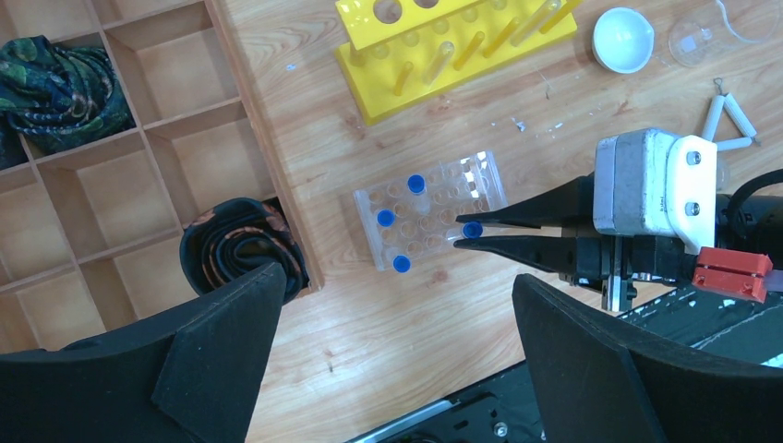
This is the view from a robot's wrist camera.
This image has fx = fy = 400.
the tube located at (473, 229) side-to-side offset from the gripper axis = 5.4 cm to the right
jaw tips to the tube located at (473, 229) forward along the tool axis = 10.9 cm
